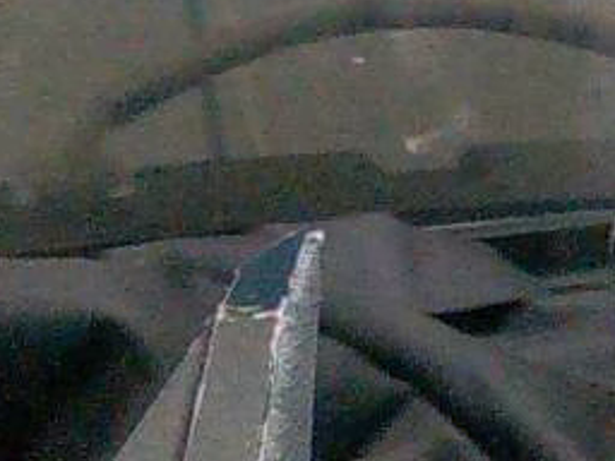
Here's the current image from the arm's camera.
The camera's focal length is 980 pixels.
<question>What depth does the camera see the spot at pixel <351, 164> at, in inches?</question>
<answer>14.8</answer>
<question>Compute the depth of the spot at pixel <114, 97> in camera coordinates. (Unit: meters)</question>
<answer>0.346</answer>
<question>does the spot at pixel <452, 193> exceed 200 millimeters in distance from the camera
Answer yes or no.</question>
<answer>yes</answer>
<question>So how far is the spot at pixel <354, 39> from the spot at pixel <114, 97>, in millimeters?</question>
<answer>89</answer>
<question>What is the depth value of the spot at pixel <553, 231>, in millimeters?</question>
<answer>368</answer>
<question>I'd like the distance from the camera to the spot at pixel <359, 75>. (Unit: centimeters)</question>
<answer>36.2</answer>
